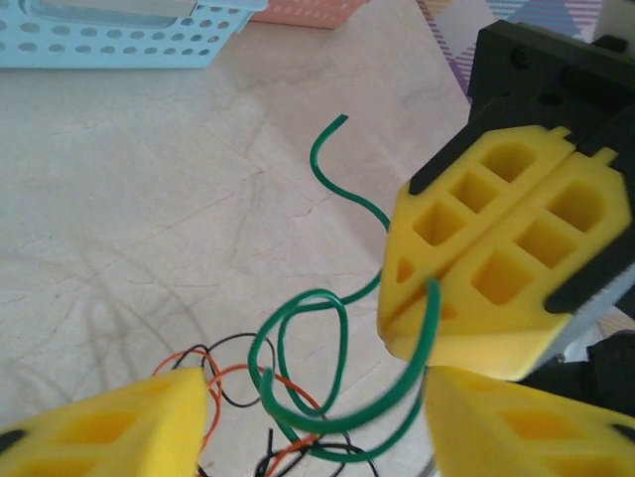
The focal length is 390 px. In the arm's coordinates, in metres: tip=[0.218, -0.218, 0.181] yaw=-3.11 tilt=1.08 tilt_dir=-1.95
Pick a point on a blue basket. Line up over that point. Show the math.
Blue basket: pixel (43, 35)
Where the gripper would land: (130, 420)
Offset right in the image ~ -0.095 m
Offset up in the image ~ 0.186 m
Image right, in the arm's axes = (cos(yaw), sin(yaw)) = (cos(-3.11), sin(-3.11)) = (-1.000, -0.032)
Image up, in the arm's axes = (-sin(yaw), cos(yaw)) = (0.032, -1.000)
Move = offset right * image right + offset up * image up = -0.095 * (-1.000, -0.032) + 0.186 * (0.032, -1.000) = (0.101, -0.183) m
New position = tip + move = (0.218, -0.218) + (0.101, -0.183) = (0.319, -0.401) m
Length of the move = sqrt(0.101**2 + (-0.183)**2) = 0.209 m
Lined up to begin with (within 0.02 m)? 0.209 >= 0.02, so no
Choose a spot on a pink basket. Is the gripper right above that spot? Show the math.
Pink basket: pixel (318, 14)
Where the gripper would land: (130, 420)
Offset right in the image ~ 0.101 m
Offset up in the image ~ 0.395 m
Image right, in the arm's axes = (cos(yaw), sin(yaw)) = (cos(-3.11), sin(-3.11)) = (-1.000, -0.032)
Image up, in the arm's axes = (-sin(yaw), cos(yaw)) = (0.032, -1.000)
Move = offset right * image right + offset up * image up = 0.101 * (-1.000, -0.032) + 0.395 * (0.032, -1.000) = (-0.088, -0.398) m
New position = tip + move = (0.218, -0.218) + (-0.088, -0.398) = (0.130, -0.616) m
Length of the move = sqrt((-0.088)**2 + (-0.398)**2) = 0.408 m
Lined up (within 0.02 m)? 0.408 >= 0.02, so no
